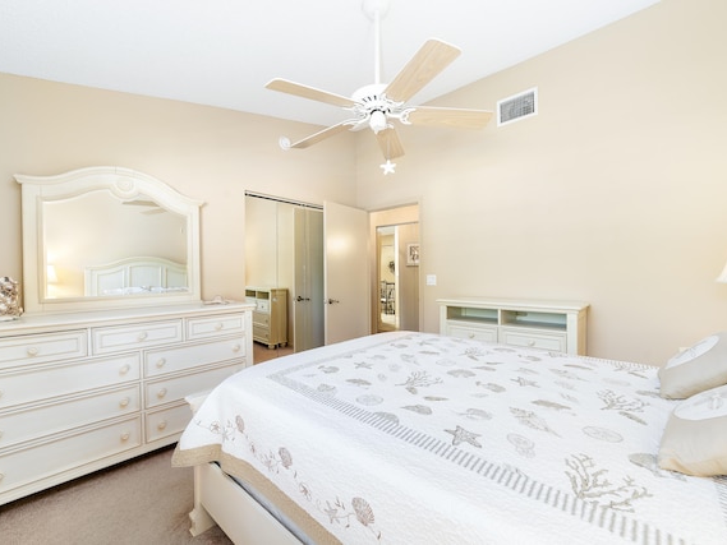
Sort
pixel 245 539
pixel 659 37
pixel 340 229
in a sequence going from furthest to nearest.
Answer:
pixel 340 229 > pixel 659 37 > pixel 245 539

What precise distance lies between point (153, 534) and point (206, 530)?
0.25 meters

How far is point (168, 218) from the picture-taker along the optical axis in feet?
9.05

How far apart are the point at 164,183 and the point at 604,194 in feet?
11.2

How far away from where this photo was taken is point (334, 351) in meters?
1.87

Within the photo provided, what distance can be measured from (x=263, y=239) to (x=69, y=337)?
295 centimetres

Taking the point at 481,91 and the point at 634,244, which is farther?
the point at 481,91

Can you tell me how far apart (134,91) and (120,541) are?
115 inches

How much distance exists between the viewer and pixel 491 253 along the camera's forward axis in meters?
3.13

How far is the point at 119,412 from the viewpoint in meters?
2.10

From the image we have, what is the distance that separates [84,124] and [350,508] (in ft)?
9.88

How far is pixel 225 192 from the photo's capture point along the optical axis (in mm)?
3098

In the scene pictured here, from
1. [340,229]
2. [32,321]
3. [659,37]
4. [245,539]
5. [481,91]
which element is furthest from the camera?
[340,229]

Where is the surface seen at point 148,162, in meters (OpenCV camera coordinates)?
(-1.73, -0.88, 2.67)

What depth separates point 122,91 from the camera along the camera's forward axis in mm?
2541

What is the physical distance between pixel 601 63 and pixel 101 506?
4270 mm

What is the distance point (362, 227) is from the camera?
13.5 feet

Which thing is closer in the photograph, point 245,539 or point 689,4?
point 245,539

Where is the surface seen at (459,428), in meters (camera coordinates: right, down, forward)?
(0.29, 0.47, 1.03)

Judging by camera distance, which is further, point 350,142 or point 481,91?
point 350,142

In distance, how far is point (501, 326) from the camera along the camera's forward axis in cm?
274

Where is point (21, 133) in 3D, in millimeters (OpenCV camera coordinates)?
(-2262, -920, 2171)

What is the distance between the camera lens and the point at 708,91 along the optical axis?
2164 mm
